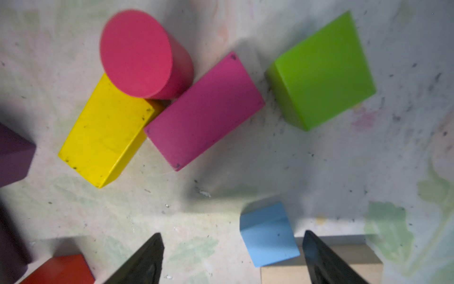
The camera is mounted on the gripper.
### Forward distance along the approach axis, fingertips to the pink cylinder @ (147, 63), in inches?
0.3 in

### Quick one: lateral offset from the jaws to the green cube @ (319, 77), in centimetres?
Right: 3.4 cm

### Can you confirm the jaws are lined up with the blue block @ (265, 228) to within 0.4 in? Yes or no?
No

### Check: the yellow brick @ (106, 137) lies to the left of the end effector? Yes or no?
Yes

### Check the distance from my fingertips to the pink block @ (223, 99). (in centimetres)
7.4 cm

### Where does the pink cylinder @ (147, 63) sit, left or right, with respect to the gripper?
Left

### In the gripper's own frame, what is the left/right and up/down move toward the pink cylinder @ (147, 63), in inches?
Left: 1.3 in, then up: 3.4 in

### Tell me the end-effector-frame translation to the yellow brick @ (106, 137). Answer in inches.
Left: 2.7 in, then up: 2.1 in, then forward: 0.7 in

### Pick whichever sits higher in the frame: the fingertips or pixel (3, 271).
The fingertips

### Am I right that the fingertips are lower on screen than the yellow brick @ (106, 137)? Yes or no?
Yes

